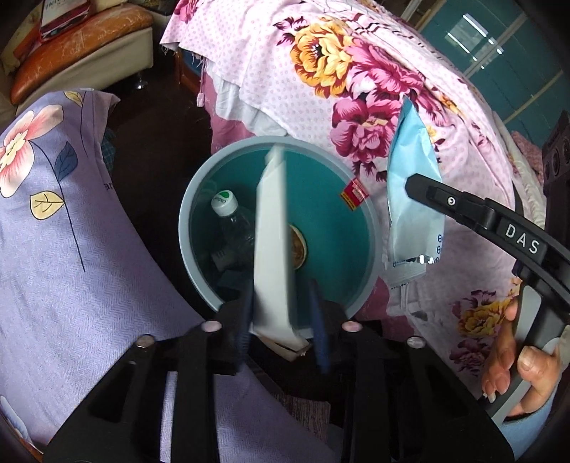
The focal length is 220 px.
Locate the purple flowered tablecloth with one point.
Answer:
(53, 232)

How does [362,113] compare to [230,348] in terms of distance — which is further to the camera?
[362,113]

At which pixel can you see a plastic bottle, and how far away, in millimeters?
(228,221), 295 millimeters

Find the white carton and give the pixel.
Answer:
(273, 242)

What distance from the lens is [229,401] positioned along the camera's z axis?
122 mm

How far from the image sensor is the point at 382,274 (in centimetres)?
41.8

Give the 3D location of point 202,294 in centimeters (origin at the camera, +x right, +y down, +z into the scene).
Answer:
(-6.8, 5.5, 18.0)

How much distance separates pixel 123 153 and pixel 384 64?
88.0 centimetres

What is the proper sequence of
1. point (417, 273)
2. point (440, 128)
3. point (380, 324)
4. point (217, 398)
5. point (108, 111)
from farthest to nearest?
point (380, 324) > point (108, 111) > point (440, 128) > point (417, 273) > point (217, 398)

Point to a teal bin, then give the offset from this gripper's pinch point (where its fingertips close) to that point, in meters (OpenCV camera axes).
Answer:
[356,271], offset (0.101, 0.016, 0.138)

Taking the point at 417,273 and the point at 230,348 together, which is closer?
the point at 230,348

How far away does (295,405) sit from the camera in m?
0.196

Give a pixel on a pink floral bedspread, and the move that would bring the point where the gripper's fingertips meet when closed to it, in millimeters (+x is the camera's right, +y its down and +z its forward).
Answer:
(338, 82), offset (80, -233, 103)

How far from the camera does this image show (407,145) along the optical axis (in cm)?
12.6

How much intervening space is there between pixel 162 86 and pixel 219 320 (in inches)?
45.84

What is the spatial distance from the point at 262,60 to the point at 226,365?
373mm

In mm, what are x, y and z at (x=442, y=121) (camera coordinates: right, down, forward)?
(219, -147, 203)

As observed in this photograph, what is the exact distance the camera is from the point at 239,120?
41.9 cm

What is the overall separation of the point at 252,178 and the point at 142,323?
0.233 metres

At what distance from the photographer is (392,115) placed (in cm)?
21.3

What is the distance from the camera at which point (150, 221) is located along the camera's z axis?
631 mm

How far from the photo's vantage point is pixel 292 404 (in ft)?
0.649
